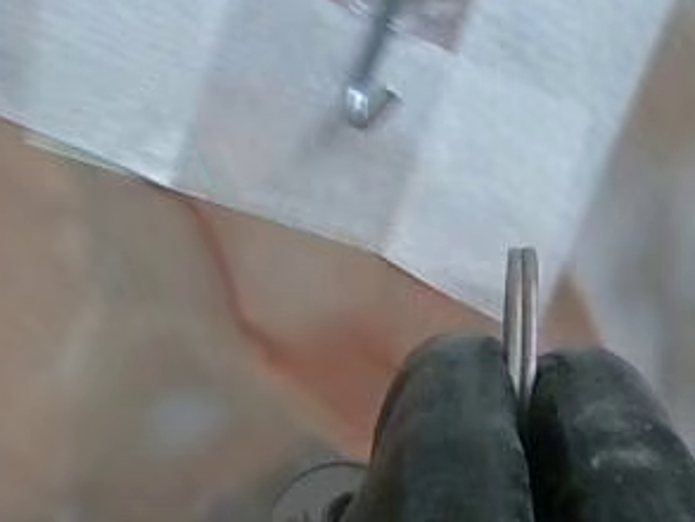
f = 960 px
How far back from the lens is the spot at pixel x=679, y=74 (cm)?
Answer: 16.0 centimeters
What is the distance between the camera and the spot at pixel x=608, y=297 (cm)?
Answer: 17.6 centimeters
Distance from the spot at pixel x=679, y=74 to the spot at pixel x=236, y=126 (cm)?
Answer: 7.5 centimeters
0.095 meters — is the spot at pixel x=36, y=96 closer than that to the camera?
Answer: no
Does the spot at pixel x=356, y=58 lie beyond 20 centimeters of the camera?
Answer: no
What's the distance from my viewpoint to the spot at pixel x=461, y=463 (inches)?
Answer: 2.7 inches
